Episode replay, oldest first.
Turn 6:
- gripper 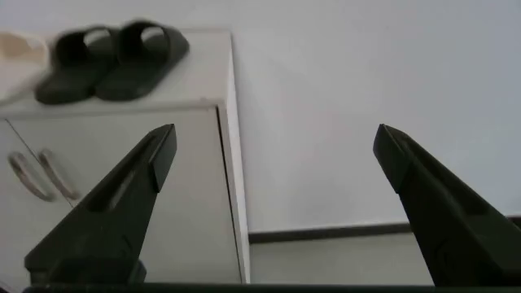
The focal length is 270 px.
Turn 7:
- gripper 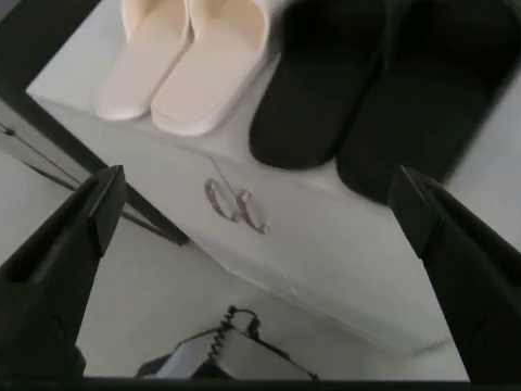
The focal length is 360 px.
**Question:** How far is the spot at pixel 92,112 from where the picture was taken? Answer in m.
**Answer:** 0.455

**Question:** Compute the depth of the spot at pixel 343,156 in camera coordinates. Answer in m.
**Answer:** 0.351

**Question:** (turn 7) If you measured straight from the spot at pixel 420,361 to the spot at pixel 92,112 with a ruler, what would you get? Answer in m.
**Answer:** 0.896

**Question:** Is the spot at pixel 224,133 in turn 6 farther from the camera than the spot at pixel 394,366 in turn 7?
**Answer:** nope

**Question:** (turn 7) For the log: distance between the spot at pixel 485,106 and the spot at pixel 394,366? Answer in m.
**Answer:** 0.754

